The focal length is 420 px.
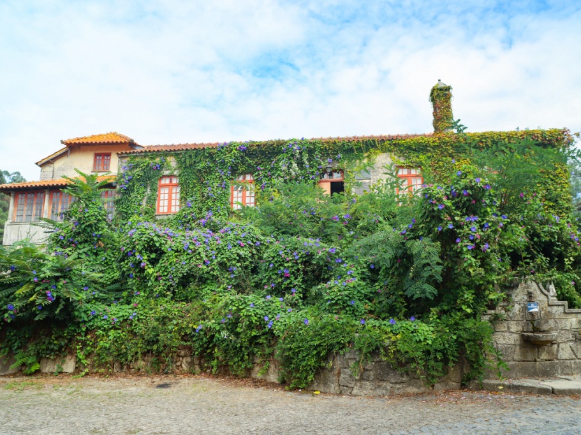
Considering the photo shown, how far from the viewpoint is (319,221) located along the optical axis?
36.2 ft

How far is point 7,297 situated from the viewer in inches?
333

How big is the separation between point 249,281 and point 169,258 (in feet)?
6.36

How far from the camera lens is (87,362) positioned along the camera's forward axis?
28.0 ft

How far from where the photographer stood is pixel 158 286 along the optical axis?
9653 millimetres

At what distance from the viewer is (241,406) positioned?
602 cm

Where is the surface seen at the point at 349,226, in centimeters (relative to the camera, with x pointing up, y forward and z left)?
(-23, 1076, -153)

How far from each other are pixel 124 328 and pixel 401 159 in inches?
462

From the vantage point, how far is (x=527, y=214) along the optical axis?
804 centimetres

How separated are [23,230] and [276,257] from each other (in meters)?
15.2

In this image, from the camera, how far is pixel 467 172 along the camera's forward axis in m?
7.02

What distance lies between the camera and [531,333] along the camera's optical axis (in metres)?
6.42

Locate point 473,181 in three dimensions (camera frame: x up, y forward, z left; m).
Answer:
(0.59, 6.78, -2.99)

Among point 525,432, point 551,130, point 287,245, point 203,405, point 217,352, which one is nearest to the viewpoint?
point 525,432

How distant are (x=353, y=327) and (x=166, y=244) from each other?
534 centimetres

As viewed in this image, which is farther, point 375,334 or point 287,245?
point 287,245

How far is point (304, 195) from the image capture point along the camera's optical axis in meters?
11.6

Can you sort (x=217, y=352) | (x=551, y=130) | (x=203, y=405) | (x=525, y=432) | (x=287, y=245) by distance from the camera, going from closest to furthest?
(x=525, y=432), (x=203, y=405), (x=217, y=352), (x=287, y=245), (x=551, y=130)

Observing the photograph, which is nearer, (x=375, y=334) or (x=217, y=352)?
(x=375, y=334)

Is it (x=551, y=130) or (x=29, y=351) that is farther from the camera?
(x=551, y=130)

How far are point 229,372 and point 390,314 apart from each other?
3.17 m

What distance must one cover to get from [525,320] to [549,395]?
117 centimetres

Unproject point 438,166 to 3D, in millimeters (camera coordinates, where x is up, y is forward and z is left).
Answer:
(1947, 15885, -5650)
